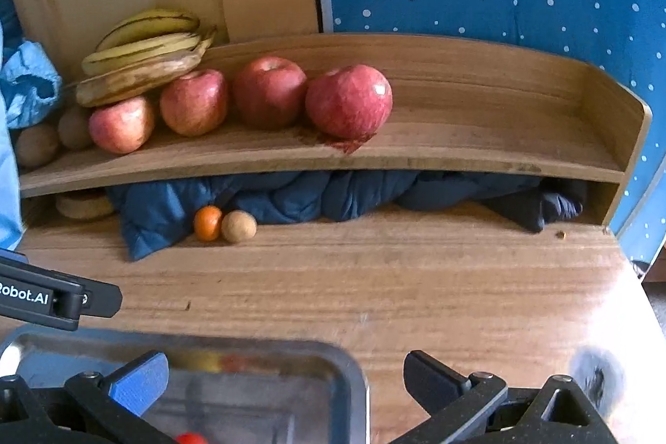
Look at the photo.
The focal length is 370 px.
Q1. If someone accidentally deleted half the image and the small orange fruit seen at x=209, y=216 vanished, which half went, left or right?
A: right B: left
A1. B

Q2. Suppose a robot must pull the small orange fruit seen at x=209, y=216, not push it, so it ends up further off-centre in the image. Which side of the small orange fruit seen at x=209, y=216 should the gripper hold, right or left?
A: left B: right
A2. A

